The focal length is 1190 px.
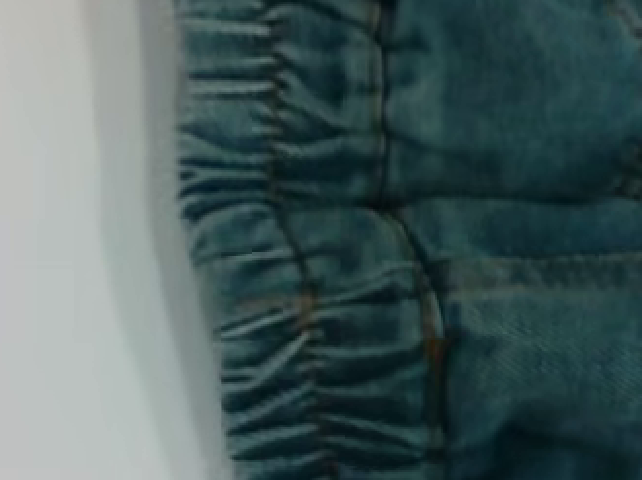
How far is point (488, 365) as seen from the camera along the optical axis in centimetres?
22.9

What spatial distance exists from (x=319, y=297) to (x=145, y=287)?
0.107 feet

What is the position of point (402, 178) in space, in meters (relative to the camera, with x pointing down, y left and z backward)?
(-0.012, -0.016, -0.240)

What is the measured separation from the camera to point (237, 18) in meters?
0.234

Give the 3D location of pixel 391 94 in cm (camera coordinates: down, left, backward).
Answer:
(-2.9, -1.4, -24.0)

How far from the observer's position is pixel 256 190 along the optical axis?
0.755 ft

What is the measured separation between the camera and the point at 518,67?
9.73 inches

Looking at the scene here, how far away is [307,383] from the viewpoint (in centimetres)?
22.2

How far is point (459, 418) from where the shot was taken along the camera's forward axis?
0.230m

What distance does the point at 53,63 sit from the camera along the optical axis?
222 mm

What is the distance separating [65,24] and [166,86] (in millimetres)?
22

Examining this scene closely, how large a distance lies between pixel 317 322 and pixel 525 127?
62mm

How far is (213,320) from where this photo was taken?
8.72 inches

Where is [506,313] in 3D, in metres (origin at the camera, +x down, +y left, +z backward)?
(0.014, -0.036, -0.231)

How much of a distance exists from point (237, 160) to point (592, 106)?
0.077 meters

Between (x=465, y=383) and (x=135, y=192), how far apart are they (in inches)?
2.86

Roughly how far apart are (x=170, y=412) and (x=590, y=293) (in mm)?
88

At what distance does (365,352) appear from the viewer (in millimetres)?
225
